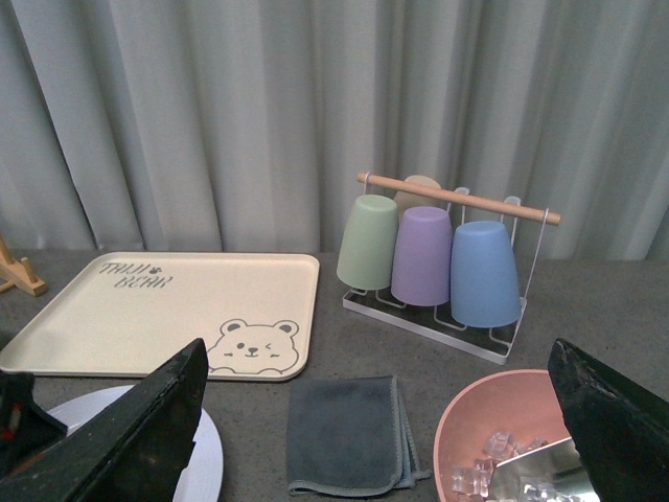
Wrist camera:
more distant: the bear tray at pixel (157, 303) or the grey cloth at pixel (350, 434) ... the bear tray
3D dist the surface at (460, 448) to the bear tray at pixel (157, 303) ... 47 centimeters
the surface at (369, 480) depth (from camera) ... 37 centimeters
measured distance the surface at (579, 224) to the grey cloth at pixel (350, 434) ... 55 centimeters
